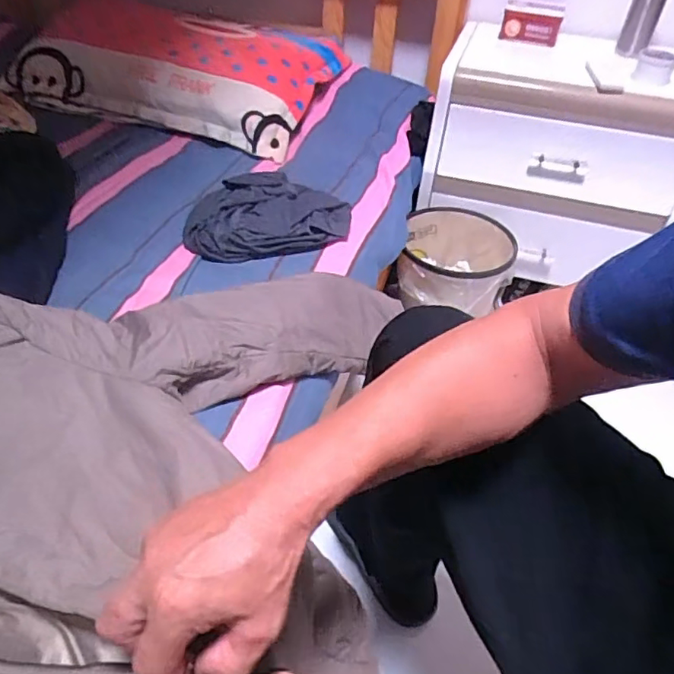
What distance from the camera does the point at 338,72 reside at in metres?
1.268

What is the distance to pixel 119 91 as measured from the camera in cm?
115.8

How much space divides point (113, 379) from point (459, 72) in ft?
2.761

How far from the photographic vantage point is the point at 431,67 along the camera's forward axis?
1341 mm

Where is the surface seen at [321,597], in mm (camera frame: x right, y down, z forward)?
(-17, 278, 581)

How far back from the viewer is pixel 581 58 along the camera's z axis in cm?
118.7

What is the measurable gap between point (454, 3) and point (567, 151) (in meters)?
0.469

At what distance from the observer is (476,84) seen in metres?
1.012

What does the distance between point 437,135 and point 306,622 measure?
0.897 metres

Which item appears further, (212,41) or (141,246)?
(212,41)

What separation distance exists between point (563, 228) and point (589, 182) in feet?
0.333

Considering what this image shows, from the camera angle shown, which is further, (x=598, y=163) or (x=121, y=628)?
(x=598, y=163)

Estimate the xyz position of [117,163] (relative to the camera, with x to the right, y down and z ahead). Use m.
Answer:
(-0.425, -0.335, 1.056)

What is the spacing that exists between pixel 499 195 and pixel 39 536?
99.0 centimetres

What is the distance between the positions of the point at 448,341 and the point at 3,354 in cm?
44.7

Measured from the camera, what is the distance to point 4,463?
474 mm

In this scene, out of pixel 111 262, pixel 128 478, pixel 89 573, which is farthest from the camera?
pixel 111 262

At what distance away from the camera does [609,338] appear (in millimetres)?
332

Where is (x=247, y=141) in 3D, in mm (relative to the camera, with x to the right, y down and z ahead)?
(-180, -393, 1099)

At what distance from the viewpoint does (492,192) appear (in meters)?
1.115

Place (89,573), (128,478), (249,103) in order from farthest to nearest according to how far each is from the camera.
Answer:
1. (249,103)
2. (128,478)
3. (89,573)

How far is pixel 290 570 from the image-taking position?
32.6 centimetres
